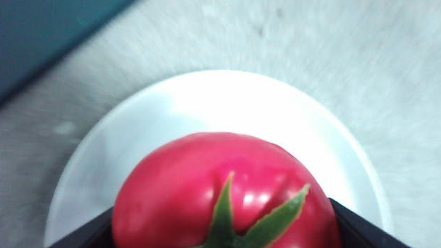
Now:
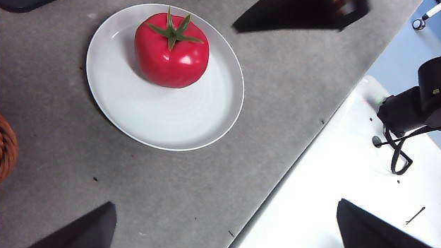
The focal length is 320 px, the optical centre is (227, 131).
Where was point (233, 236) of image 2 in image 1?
out of view
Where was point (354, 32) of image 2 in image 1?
out of view
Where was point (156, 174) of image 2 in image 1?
out of view
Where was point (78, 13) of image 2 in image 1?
[38, 131]
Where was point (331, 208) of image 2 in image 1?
out of view
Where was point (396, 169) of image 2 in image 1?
out of view
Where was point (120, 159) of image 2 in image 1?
out of view
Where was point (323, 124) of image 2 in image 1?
out of view
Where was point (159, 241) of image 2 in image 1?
out of view
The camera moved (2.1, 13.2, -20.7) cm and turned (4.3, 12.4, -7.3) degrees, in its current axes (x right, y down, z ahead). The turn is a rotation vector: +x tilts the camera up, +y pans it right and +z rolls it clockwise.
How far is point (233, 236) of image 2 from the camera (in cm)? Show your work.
Match in image 1: out of view, so can't triangulate
Depth by eye ≈ 36.9 cm
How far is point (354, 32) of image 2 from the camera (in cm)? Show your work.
Match in image 1: out of view, so can't triangulate
Depth by eye ≈ 57.8 cm
